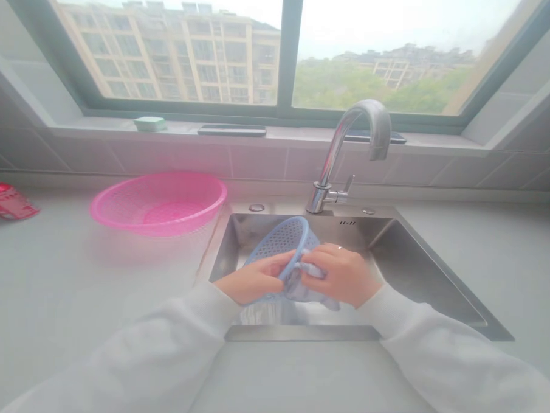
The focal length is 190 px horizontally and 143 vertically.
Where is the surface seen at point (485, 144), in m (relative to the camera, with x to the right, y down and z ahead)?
(0.564, -0.219, 0.507)

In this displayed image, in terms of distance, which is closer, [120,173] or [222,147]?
[222,147]

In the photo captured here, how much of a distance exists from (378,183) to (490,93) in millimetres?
405

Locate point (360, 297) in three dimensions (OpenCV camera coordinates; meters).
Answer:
(0.116, 0.164, 0.261)

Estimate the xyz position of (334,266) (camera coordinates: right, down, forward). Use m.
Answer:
(0.081, 0.108, 0.261)

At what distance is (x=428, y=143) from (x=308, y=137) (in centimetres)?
31.8

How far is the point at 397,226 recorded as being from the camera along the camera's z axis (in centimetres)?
51.7

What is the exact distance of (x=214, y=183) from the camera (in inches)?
22.21

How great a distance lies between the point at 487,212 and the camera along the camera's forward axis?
62.7 cm

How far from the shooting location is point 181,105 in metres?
0.602

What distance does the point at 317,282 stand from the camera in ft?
0.914

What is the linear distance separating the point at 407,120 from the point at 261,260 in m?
0.689

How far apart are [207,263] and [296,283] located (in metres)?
0.185

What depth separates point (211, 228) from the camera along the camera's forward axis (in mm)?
463

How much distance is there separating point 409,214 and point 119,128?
0.877 metres

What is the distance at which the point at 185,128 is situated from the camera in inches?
19.56

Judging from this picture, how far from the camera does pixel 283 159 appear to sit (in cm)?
51.3

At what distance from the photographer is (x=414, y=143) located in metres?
0.494

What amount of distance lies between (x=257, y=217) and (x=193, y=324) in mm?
379
